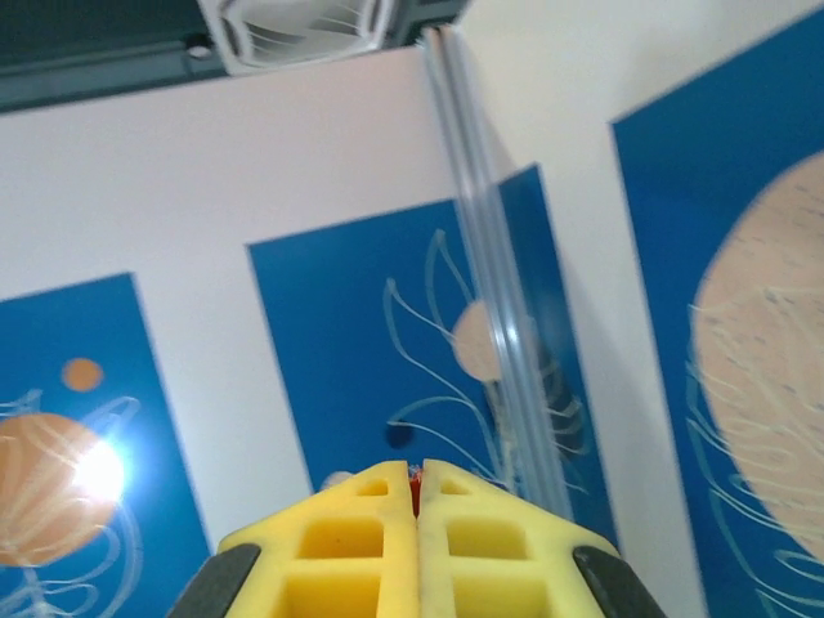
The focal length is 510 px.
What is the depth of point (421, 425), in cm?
61.5
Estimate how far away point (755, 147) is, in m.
0.273
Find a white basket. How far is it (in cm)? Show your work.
Location: (273, 32)
Edge pixels: (227, 34), (385, 34)
Apparent size = 385 - 227 = 158 px
Real size: about 90.4 cm
Depth = focal length * real size / apparent size = 510 * 90.4 / 158 = 291.8 cm
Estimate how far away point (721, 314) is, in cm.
32.1
